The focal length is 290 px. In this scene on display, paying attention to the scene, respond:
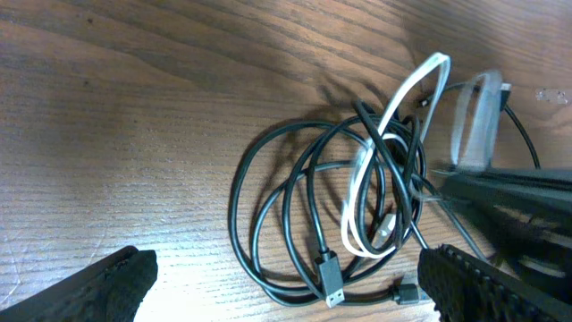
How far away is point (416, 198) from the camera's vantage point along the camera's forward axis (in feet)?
0.743

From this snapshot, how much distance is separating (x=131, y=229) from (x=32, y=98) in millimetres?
75

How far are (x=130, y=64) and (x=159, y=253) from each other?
3.95 inches

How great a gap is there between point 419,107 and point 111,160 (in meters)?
0.231

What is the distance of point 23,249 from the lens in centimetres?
13.0

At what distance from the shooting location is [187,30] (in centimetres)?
16.0

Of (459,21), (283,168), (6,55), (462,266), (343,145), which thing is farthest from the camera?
(459,21)

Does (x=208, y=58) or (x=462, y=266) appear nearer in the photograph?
(x=462, y=266)

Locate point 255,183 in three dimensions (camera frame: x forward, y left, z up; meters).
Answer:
(0.181, 0.021, -0.014)

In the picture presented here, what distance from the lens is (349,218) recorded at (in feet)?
0.667

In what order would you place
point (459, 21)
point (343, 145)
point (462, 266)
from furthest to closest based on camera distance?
point (459, 21) → point (343, 145) → point (462, 266)

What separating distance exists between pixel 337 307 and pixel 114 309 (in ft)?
0.561

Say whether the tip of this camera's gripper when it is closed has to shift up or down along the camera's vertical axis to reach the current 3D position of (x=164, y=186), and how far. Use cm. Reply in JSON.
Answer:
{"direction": "up", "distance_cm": 2.0}

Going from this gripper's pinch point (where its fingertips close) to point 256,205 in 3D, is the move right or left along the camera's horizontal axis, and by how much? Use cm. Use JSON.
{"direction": "left", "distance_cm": 1.9}

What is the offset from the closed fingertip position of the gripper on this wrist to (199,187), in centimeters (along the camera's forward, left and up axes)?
(7.0, 5.0, 1.9)

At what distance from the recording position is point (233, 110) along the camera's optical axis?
17.3 cm

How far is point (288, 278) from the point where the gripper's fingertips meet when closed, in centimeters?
10.8

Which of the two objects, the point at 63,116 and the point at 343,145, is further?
the point at 343,145

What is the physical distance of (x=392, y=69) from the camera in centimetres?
23.2

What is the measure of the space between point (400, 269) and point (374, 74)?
0.161 meters

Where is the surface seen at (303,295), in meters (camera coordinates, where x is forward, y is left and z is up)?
(0.197, -0.010, -0.091)

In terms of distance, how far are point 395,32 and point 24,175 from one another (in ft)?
0.836

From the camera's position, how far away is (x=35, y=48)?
130 mm

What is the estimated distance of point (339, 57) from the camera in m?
0.208

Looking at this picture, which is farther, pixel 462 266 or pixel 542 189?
pixel 542 189

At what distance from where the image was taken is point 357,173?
8.18 inches

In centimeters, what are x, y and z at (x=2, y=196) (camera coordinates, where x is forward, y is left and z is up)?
(12.6, 12.6, -1.5)
